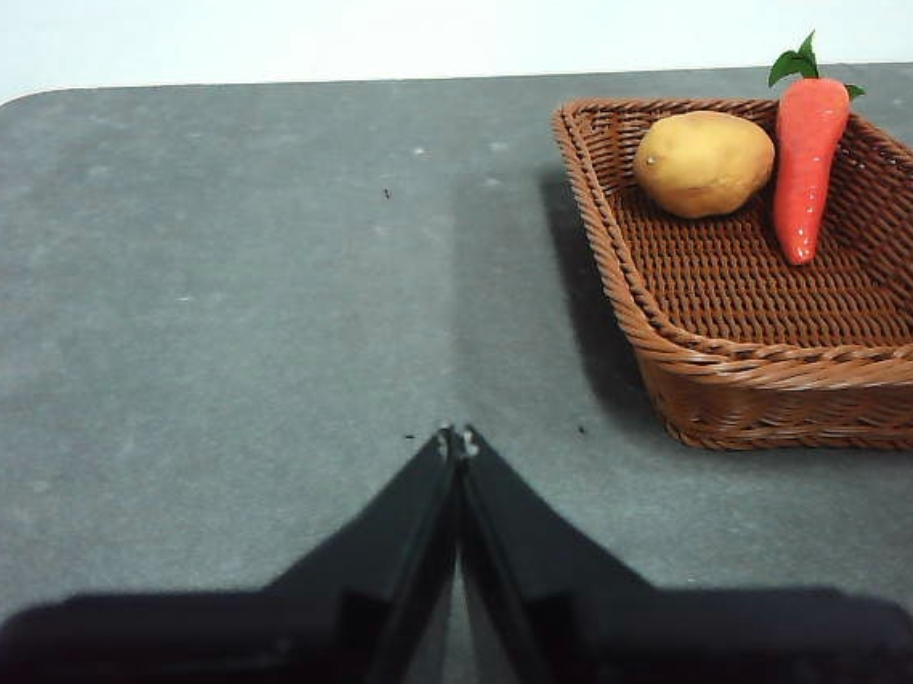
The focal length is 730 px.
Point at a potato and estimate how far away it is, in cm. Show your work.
Position in the image: (698, 161)
Endpoints: (634, 164), (772, 164)
Size in pixels = 772 - 634 = 138 px
Physical size ≈ 8.1 cm
Depth = focal length × physical size / size in pixels = 730 × 8.1 / 138 = 42.8 cm
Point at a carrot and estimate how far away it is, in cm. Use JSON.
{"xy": [814, 109], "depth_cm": 44.1}
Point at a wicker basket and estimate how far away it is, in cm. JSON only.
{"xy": [762, 350], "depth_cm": 25.9}
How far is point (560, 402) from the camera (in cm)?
32.5
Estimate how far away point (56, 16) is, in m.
0.673
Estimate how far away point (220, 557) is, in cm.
25.6
